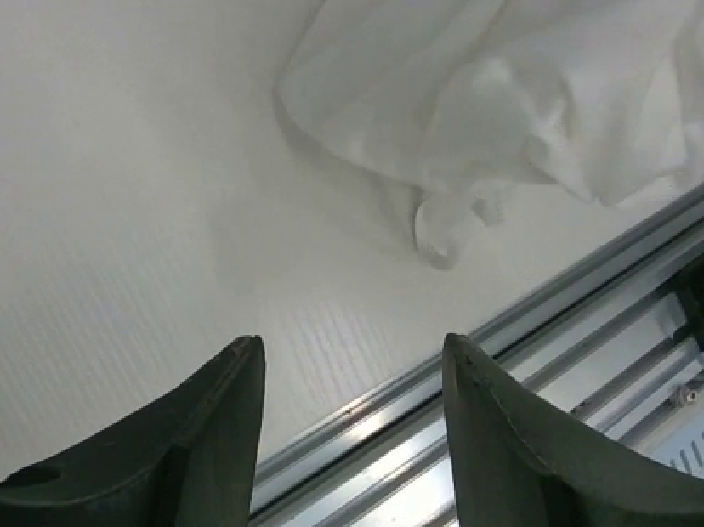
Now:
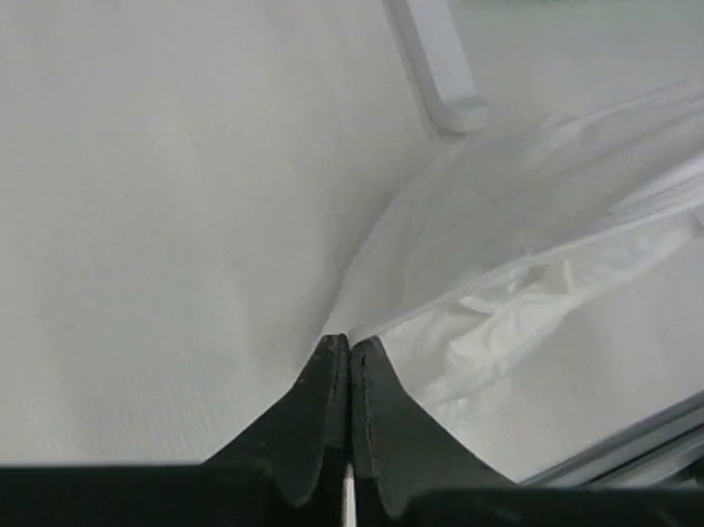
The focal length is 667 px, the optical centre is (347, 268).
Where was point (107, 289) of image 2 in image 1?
out of view
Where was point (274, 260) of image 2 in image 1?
[183, 61]
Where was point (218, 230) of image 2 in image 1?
[102, 21]
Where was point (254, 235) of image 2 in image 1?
[152, 28]
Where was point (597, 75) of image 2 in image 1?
out of view
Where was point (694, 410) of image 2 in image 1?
[665, 223]
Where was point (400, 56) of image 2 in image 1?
out of view
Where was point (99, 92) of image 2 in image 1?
out of view
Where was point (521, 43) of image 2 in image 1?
out of view
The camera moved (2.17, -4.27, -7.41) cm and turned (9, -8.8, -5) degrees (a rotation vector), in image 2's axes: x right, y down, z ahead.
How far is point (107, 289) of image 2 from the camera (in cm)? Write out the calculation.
Match in image 1: out of view, so can't triangulate
Depth by eye ≈ 35.0 cm
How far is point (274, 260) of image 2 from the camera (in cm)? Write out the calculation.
Match in image 1: (183, 61)
Lens distortion: small
Corrected for the turn = (183, 61) rotated by (-9, 8.8, 5) degrees = (305, 167)
Shift in y = 167 - 260 = -93 px
Pixels from centre = 167 - 268 = -101 px
Depth = (focal length * move down - pixels from centre * move ahead) / shift = (667 * (-4.27) - (-101) * (-7.41)) / (-93) = (-2848.09 - 748.41) / (-93) = -3596.5 / (-93) = 38.7 cm
